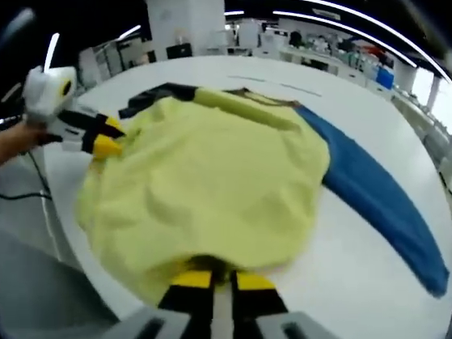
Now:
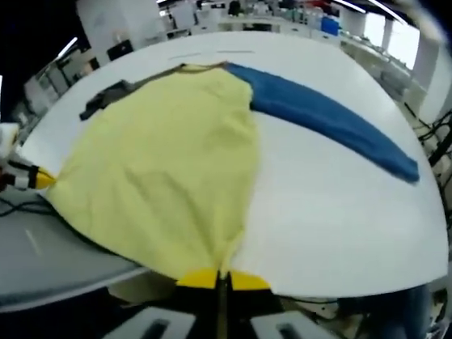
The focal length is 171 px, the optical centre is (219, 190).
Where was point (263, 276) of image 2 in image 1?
out of view
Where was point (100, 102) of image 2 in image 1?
[144, 102]
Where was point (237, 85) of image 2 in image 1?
[314, 140]
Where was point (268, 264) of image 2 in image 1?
out of view
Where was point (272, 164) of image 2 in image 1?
[336, 278]
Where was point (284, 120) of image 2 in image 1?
[358, 212]
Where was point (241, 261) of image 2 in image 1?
out of view
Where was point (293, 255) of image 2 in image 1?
out of view
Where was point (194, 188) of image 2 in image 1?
hidden
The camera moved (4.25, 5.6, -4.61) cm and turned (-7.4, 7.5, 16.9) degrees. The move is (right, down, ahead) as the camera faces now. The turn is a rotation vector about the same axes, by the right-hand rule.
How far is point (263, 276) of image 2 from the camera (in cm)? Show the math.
Match in image 1: out of view, so can't triangulate
Depth ≈ 11.9 cm
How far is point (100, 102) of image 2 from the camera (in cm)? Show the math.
Match in image 1: (144, 102)
Lens distortion: too large to triangulate
Depth ≈ 33.3 cm
